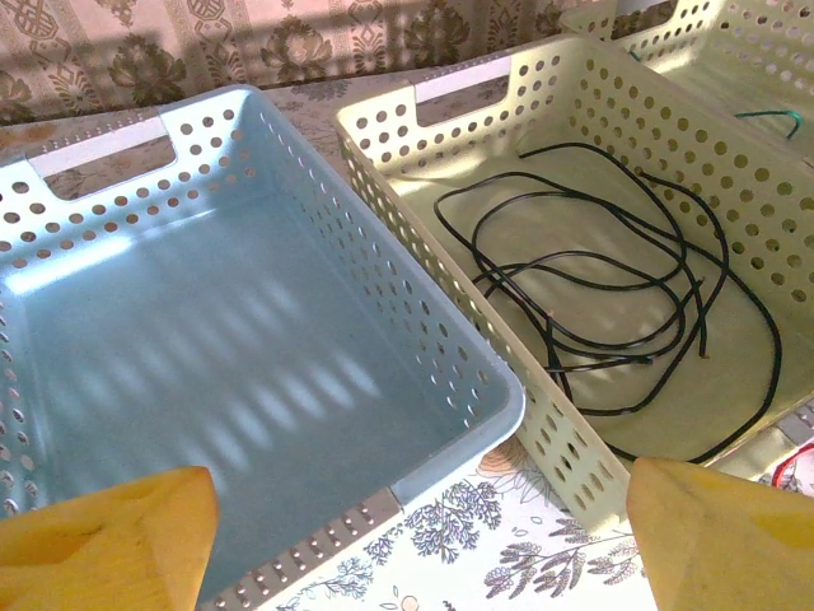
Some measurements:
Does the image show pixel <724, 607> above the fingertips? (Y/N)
N

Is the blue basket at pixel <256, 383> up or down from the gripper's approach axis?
down

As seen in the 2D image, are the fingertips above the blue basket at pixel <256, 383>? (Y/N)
N

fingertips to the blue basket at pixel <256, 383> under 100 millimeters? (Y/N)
N

